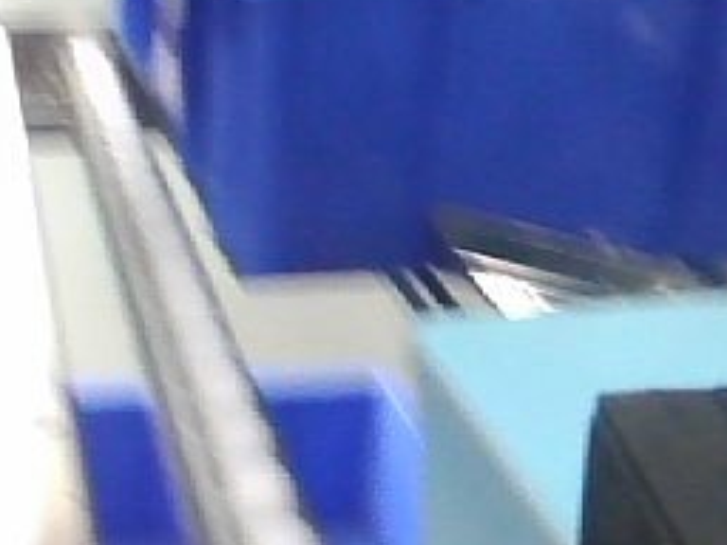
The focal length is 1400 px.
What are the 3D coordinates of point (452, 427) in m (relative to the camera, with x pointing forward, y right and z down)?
(0.448, 0.026, 0.046)

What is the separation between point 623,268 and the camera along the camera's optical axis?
2.320 feet

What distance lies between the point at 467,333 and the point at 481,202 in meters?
0.28

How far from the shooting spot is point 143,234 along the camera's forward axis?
702mm

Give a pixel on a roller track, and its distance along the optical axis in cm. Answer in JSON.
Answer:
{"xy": [197, 307], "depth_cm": 63.8}

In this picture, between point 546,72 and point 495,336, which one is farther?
point 546,72

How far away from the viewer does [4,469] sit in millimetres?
575

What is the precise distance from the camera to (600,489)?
113mm

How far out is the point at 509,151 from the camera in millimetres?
717

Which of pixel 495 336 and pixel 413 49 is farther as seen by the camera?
pixel 413 49

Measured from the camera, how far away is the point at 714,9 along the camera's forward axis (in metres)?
0.71

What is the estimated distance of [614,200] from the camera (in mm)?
746

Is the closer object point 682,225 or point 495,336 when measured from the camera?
point 495,336

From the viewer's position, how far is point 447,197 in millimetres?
726

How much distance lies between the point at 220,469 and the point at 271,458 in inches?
0.88

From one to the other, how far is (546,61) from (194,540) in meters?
0.31

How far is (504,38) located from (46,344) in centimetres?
26.2

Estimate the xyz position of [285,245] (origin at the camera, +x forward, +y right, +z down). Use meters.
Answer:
(0.727, -0.039, -0.013)
